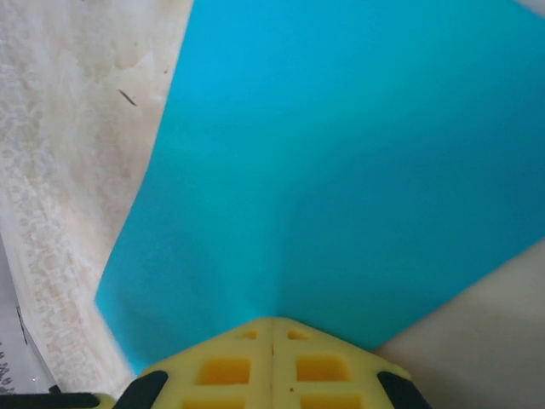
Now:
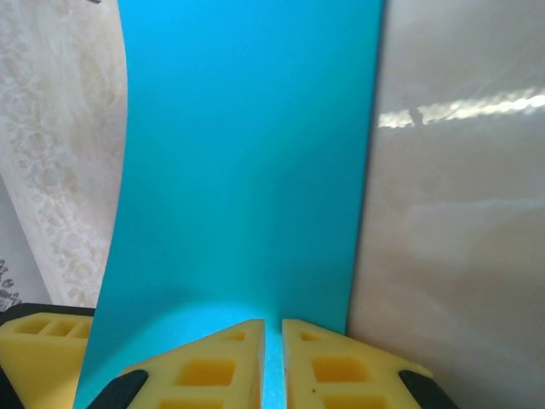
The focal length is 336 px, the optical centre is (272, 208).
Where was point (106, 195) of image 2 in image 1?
[98, 232]
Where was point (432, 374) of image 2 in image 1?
on the gripper
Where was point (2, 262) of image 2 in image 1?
out of view
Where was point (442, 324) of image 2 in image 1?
out of view
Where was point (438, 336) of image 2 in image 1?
out of view
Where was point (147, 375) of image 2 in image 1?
on the gripper
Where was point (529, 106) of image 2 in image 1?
out of view
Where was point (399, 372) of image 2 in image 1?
on the gripper
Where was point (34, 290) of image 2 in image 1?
out of view
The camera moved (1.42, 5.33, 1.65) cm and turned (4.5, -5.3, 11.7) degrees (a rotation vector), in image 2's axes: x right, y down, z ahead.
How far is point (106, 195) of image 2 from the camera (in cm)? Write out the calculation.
Match in image 1: (98, 232)
Lens distortion: small
Without the rotation = (98, 232) rotated by (-4.5, 5.3, -11.7) degrees = (144, 288)
Parallax in y = 288 - 195 = 93 px
Pixels from centre = 288 - 208 = 80 px
Depth = (focal length * move down - pixels from centre * move ahead) / parallax = (336 * 5.33 - 80 * 1.65) / 93 = (1790.88 - 132) / 93 = 1658.88 / 93 = 17.8 cm
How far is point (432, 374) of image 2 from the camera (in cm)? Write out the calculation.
Match in image 1: it moves with the camera, so can't triangulate
Depth ~ 6.8 cm
